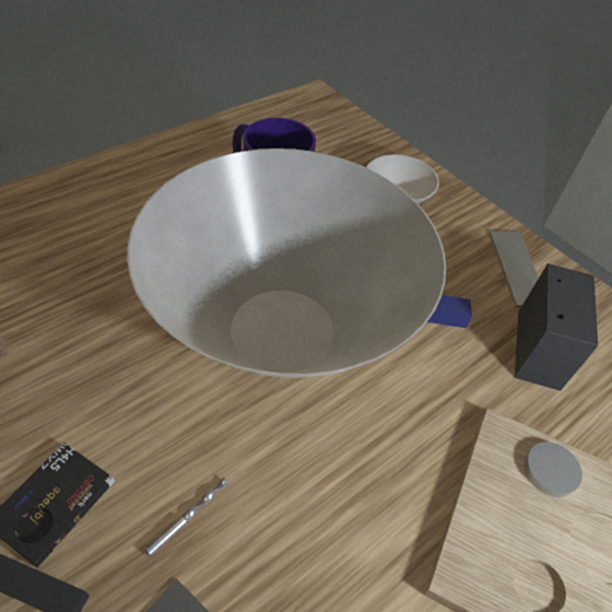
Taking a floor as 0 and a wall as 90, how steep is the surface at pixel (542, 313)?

approx. 88 degrees

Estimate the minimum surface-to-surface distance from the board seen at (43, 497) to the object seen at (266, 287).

approx. 4.5 inches

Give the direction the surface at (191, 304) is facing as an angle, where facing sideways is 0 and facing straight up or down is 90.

approx. 34 degrees

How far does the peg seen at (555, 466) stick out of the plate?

approx. 0.3 inches

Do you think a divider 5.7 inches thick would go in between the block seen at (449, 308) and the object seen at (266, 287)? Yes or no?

no

